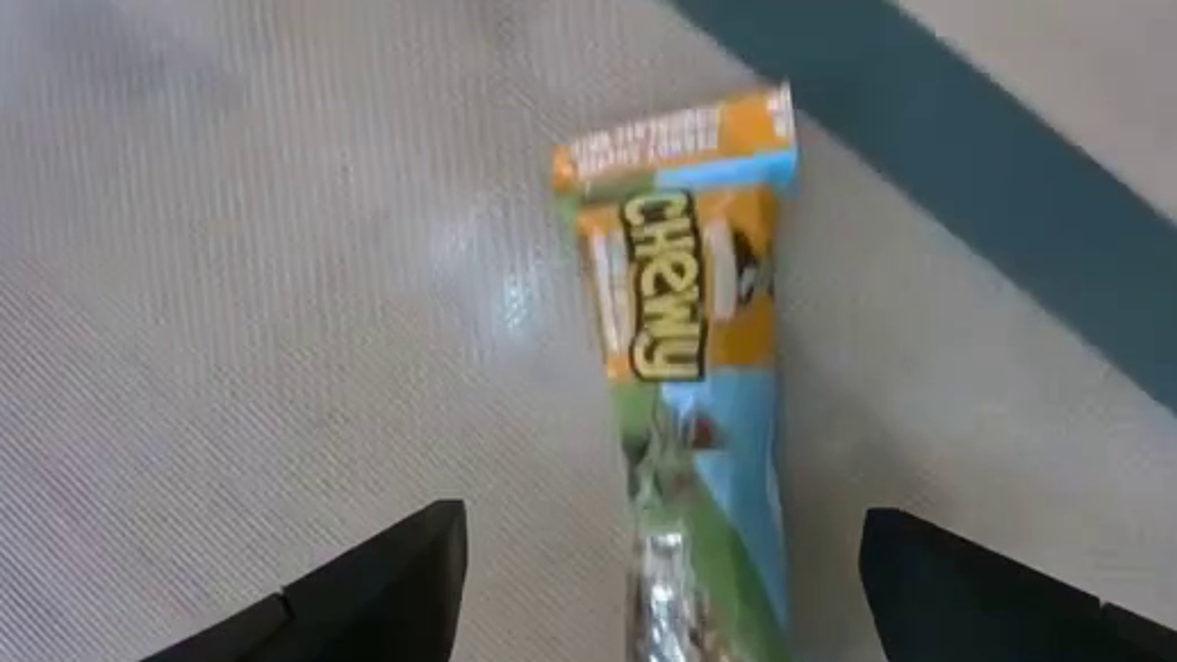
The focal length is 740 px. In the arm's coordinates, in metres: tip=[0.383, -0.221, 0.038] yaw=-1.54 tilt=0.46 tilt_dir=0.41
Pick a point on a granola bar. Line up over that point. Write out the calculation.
Granola bar: at (702, 456)
Spot straight below the gripper: (690, 535)
Error right in the image: about 0.002 m
Error up in the image: about 0.013 m
Image right, in the arm's axes = (cos(yaw), sin(yaw)) = (cos(-1.54), sin(-1.54)) = (0.031, -1.000)
Image up, in the arm's axes = (-sin(yaw), cos(yaw)) = (1.000, 0.031)
Move = error right * image right + error up * image up = 0.002 * (0.031, -1.000) + 0.013 * (1.000, 0.031) = (0.013, -0.002) m
Target = tip + move = (0.383, -0.221) + (0.013, -0.002) = (0.396, -0.223) m
Distance to move = sqrt(0.013^2 + (-0.002)^2) = 0.013 m
Already lined up (within 0.02 m)? 0.013 < 0.02, so yes
